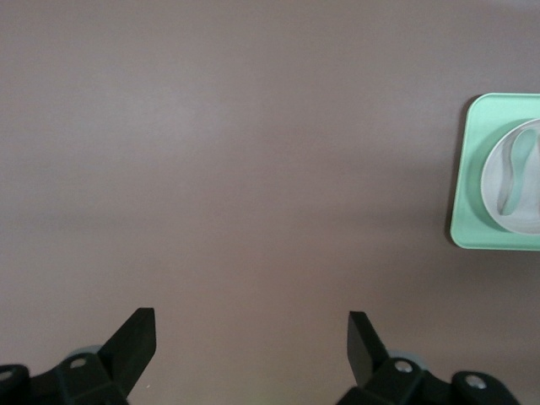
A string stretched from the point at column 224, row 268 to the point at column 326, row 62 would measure 40.3 cm.
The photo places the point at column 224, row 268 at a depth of 61.1 cm.
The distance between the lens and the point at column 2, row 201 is 59.6 cm.
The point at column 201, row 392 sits 66.9 cm from the camera.
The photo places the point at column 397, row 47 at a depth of 52.6 cm.
